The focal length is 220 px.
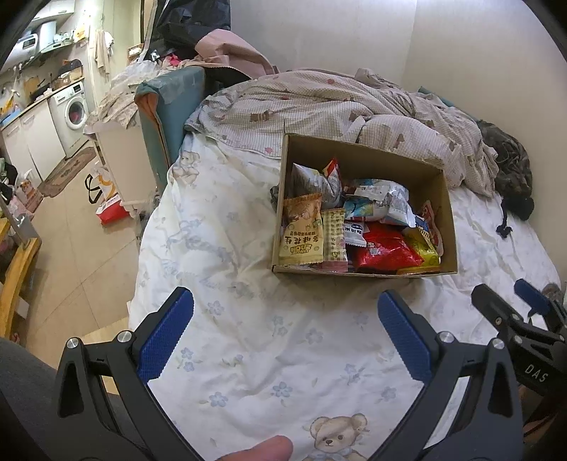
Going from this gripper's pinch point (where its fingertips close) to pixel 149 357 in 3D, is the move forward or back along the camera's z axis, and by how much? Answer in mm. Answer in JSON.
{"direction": "back", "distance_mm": 71}

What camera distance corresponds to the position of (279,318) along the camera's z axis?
0.888ft

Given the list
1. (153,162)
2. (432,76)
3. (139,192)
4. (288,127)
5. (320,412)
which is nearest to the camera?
(320,412)

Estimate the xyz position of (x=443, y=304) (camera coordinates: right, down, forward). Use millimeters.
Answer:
(280, 136, 291)

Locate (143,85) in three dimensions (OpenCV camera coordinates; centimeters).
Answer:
(-30.5, -30.6, 32.3)

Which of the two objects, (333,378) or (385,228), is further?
(385,228)

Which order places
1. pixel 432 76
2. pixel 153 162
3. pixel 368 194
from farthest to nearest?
pixel 432 76
pixel 153 162
pixel 368 194

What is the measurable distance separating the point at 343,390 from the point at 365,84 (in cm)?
144.6

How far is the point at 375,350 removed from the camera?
0.245m

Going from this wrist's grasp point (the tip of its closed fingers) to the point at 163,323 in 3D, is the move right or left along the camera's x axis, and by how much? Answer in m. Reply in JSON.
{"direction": "left", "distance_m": 0.050}

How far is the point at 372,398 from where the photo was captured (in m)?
0.197

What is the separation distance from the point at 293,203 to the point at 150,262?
0.251 metres

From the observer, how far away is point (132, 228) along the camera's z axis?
88.1 cm

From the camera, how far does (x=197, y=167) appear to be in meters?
0.487

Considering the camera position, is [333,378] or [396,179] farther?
[396,179]

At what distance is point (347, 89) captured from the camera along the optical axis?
59.3 cm

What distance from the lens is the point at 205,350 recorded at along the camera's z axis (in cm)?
22.8

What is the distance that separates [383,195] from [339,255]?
0.343ft

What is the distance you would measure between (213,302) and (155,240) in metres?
0.169

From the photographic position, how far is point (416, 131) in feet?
1.542

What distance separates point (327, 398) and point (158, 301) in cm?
26.1

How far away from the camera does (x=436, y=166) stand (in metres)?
0.296

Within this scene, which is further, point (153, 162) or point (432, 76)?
point (432, 76)

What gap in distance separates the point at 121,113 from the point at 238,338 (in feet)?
2.547

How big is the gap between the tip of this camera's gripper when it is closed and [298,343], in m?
0.164

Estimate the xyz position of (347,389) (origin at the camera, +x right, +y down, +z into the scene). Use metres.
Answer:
(0.078, 0.201, 0.208)

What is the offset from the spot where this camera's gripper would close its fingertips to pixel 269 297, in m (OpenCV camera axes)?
(-0.021, 0.062, 0.159)
